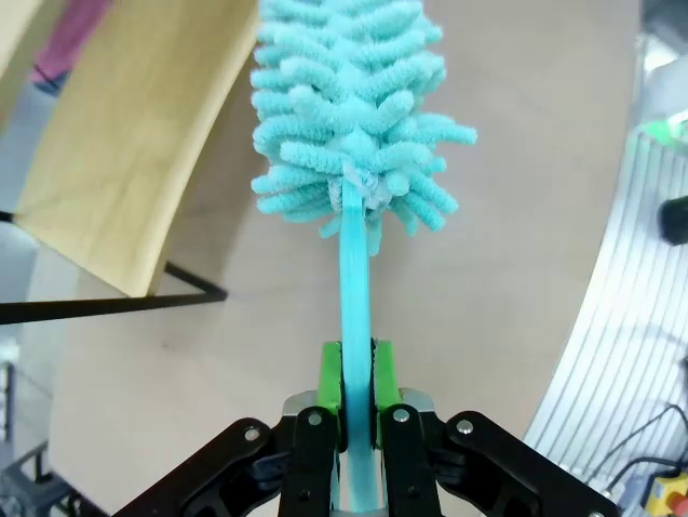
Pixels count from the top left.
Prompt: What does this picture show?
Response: A robotic gripper holds a fluffy teal duster by its handle, with a light wooden surface and a ridged metal surface nearby.

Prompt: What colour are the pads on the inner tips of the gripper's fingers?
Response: Bright green

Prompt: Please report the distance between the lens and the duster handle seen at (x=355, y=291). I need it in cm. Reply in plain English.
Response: 13.2 cm from the camera.

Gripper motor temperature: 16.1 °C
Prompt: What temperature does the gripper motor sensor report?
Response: The gripper motor temperature is 16.1 °C.

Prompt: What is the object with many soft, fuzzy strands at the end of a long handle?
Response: A duster

